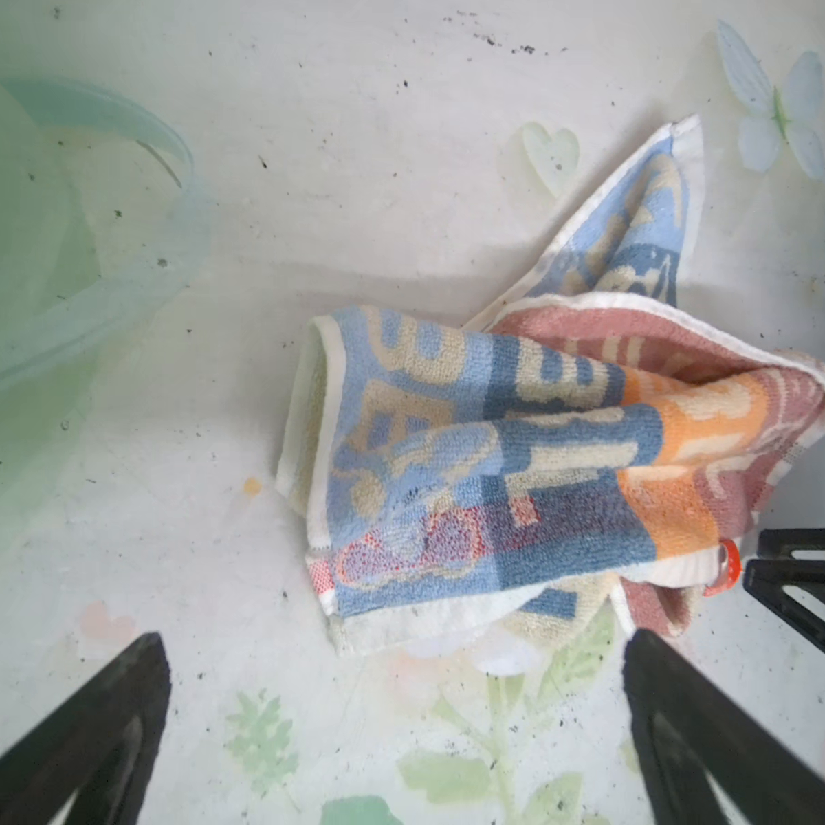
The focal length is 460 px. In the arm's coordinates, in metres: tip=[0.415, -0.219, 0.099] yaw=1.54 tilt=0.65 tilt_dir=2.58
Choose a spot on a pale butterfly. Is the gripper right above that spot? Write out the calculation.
Pale butterfly: pixel (784, 110)
Where the gripper would land: (322, 574)
Offset right in the picture ≈ 0.295 m
Offset up in the picture ≈ 0.235 m
Picture right, in the arm's axes = (cos(yaw), sin(yaw)) = (cos(1.54), sin(1.54)) = (0.031, 1.000)
Picture up, in the arm's axes = (-sin(yaw), cos(yaw)) = (-1.000, 0.031)
Move = offset right × picture right + offset up × picture up = 0.295 × (0.031, 1.000) + 0.235 × (-1.000, 0.031) = (-0.226, 0.302) m
Goal = tip + move = (0.415, -0.219) + (-0.226, 0.302) = (0.189, 0.083) m
Distance to move = √((-0.226)² + 0.302²) = 0.377 m
Lined up (within 0.02 m)? 0.377 ≥ 0.02, so no
